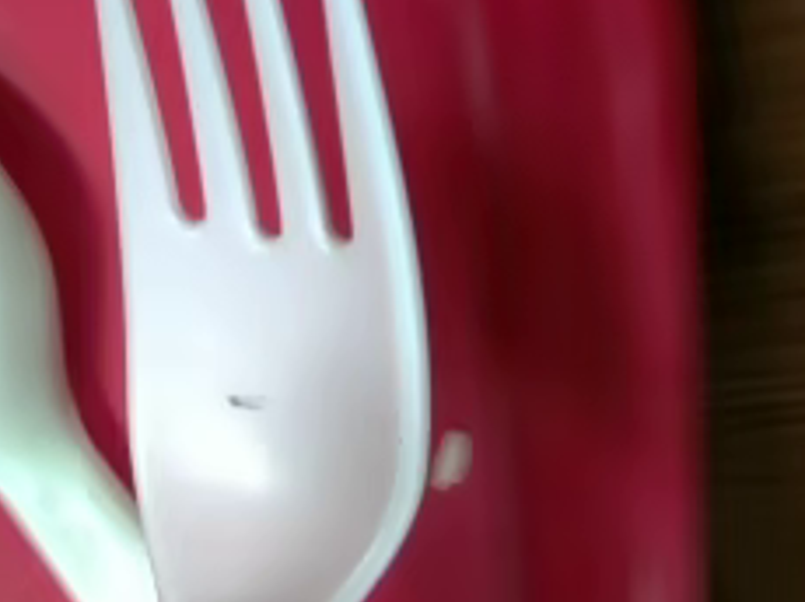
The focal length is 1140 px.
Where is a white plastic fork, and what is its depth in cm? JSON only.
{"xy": [274, 320], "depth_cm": 10.2}
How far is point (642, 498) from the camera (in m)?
0.116
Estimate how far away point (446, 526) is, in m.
0.128
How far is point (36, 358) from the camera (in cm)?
12.0
